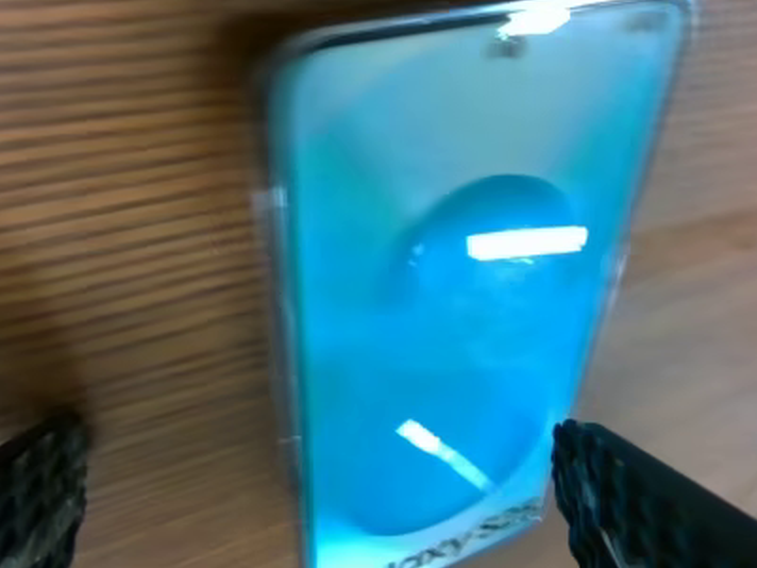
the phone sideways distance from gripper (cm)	right by 2
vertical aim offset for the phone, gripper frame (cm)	up by 5
